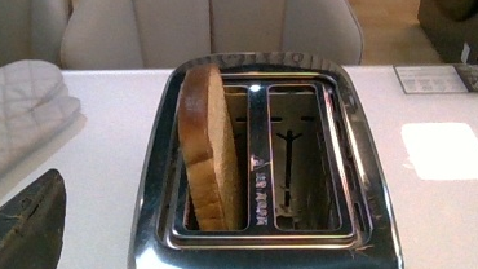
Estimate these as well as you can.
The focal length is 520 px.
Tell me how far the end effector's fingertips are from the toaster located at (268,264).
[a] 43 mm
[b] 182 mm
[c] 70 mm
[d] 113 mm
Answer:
b
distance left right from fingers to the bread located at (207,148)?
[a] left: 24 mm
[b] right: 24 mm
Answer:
a
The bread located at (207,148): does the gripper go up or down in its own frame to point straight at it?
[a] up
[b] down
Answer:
b
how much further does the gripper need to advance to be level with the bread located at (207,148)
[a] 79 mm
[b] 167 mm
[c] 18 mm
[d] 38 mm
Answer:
b
